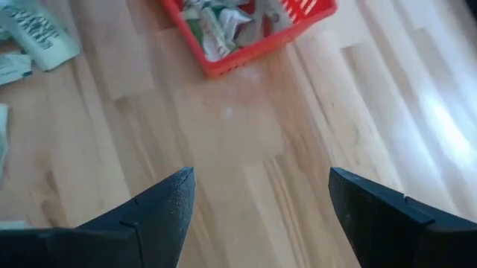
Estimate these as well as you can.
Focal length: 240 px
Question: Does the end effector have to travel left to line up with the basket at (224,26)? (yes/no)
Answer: Yes.

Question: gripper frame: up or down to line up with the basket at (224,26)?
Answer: Up.

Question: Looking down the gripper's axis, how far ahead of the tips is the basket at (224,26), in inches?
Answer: 4.4 in.

